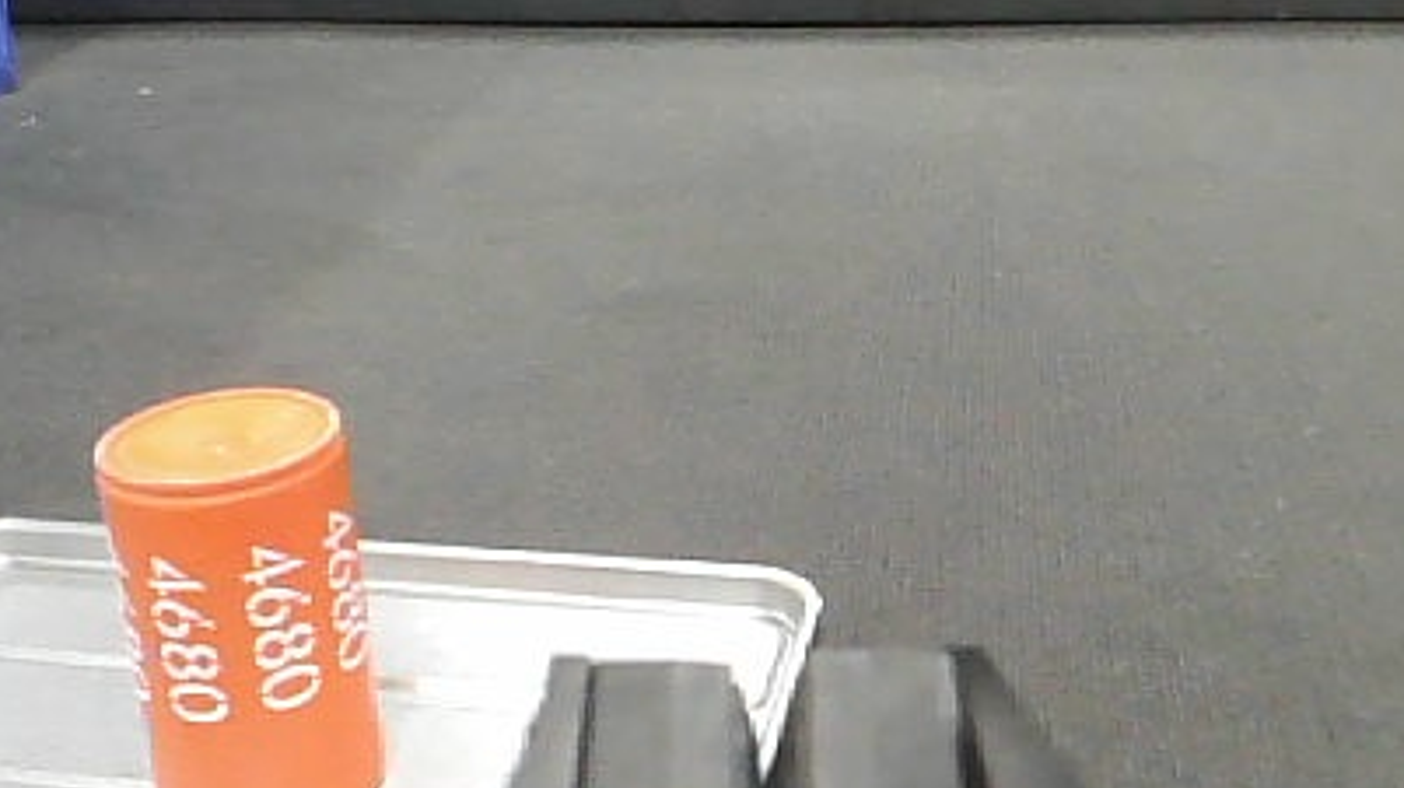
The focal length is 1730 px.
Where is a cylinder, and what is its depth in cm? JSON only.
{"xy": [243, 618], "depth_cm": 32.3}
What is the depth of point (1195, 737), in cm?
36.6
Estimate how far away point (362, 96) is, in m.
0.90
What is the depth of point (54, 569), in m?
0.45
